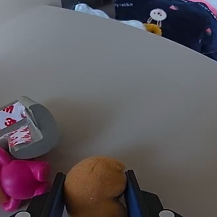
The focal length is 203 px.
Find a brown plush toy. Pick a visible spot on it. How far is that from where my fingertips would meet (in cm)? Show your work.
Where the fingertips would meet: at (96, 183), depth ≈ 12.9 cm
Brown plush toy: at (96, 196), depth ≈ 9.6 cm
Forward = object depth - fingertip depth = 9.6 - 12.9 = -3.3 cm
Right of the fingertips ≈ 0.0 cm
Down from the fingertips ≈ -0.3 cm
Straight-line distance = sqrt(forward^2 + right^2 + down^2) = sqrt((-3.3)^2 + 0.0^2 + (-0.3)^2) = 3.3 cm
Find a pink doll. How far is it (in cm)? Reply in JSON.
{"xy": [3, 179], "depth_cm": 10.6}
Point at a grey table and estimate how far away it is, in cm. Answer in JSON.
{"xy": [128, 90], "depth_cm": 18.8}
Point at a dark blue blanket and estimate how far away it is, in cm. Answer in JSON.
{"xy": [167, 15], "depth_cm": 37.6}
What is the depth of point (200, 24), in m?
0.349
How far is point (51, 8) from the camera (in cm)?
38.4
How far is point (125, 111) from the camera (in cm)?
17.1
